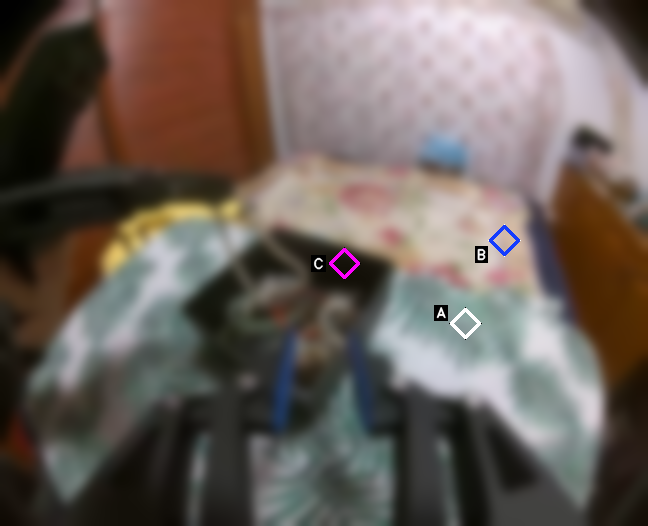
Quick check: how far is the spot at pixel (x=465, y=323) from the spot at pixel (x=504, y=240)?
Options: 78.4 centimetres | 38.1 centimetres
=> 78.4 centimetres
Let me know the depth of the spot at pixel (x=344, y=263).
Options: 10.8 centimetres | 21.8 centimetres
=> 21.8 centimetres
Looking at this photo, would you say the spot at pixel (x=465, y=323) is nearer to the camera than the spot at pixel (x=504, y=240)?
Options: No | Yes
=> Yes
